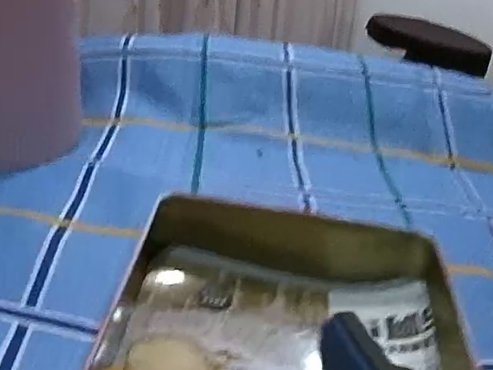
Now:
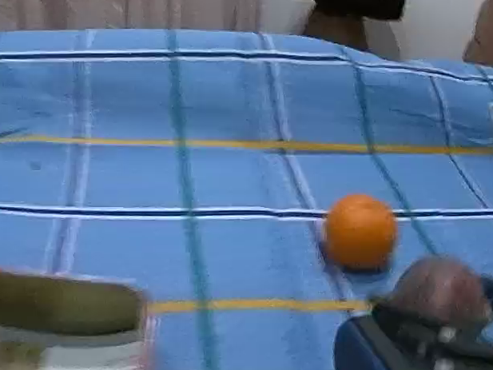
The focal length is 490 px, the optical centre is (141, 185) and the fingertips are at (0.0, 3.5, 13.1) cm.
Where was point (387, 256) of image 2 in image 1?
out of view
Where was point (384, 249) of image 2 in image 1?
out of view
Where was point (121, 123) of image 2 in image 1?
[325, 126]
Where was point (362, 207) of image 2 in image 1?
out of view
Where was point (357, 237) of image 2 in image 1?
out of view
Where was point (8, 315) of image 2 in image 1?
[292, 263]
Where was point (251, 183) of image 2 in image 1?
[438, 187]
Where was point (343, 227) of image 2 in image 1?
out of view
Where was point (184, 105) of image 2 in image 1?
[375, 117]
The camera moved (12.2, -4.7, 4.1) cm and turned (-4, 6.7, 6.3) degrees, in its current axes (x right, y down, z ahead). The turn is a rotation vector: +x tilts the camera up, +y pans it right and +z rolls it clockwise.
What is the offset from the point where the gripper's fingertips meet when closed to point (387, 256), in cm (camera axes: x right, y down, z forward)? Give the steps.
In image 1: out of view, so can't triangulate
Depth ≈ 25.6 cm
Right of the camera ≈ 14.3 cm
Down from the camera ≈ 4.1 cm
From the fingertips = (right, down, depth) - fingertips = (14.3, 4.1, 25.6) - (0.0, 3.5, 13.1) = (14.3, 0.6, 12.5) cm
Between the fingers? no
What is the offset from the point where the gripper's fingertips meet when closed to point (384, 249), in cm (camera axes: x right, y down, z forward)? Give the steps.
In image 1: out of view, so can't triangulate
Depth ≈ 25.4 cm
Right of the camera ≈ 14.0 cm
Down from the camera ≈ 3.7 cm
From the fingertips = (right, down, depth) - fingertips = (14.0, 3.7, 25.4) - (0.0, 3.5, 13.1) = (14.0, 0.2, 12.3) cm
Between the fingers? no
